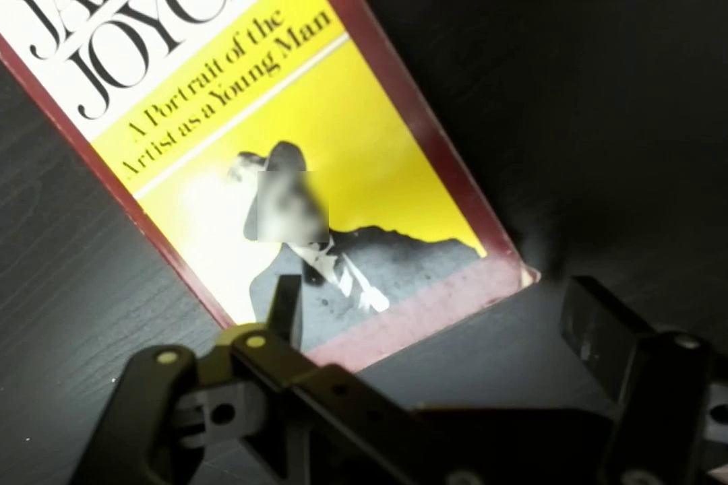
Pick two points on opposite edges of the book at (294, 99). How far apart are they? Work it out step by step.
Physical span: about 11.2 cm
Opposite edges: (139, 227), (381, 29)
Span in the image = sqrt((381 - 139)^2 + (227 - 29)^2) = 313 px
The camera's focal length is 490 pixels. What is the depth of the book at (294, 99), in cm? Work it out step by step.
Depth = focal length * physical span / span in the image = 490 * 11.2 / 313 = 17.5 cm
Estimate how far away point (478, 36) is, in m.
0.15
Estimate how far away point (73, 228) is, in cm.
19.5
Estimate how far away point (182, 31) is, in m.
0.16
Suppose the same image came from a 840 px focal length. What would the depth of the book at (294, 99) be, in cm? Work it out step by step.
Depth = focal length * physical span / span in the image = 840 * 11.2 / 313 = 30.1 cm
